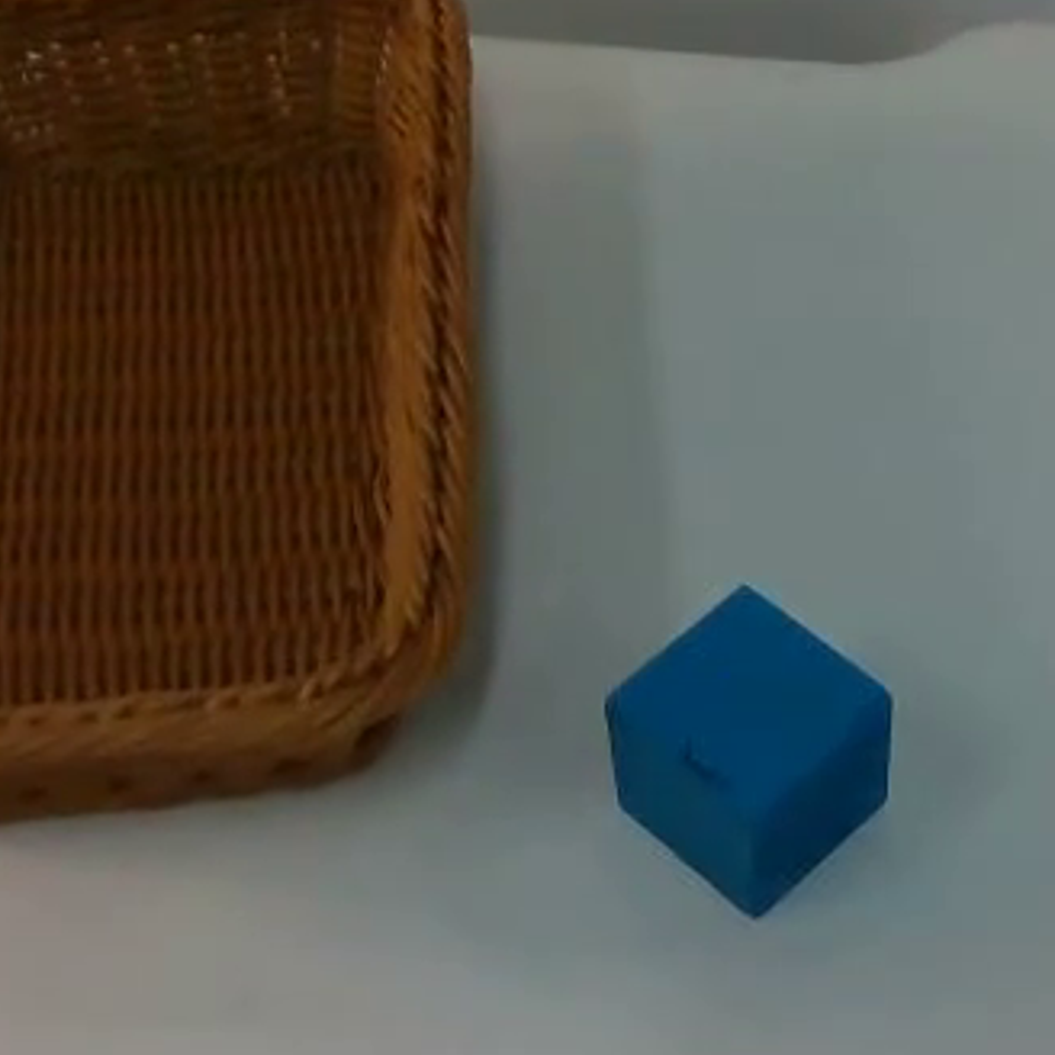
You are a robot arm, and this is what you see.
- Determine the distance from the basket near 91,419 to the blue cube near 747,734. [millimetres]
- about 241 millimeters
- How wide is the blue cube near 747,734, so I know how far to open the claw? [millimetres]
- about 67 millimeters
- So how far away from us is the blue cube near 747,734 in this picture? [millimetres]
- about 456 millimeters
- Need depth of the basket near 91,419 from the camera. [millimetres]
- about 573 millimeters
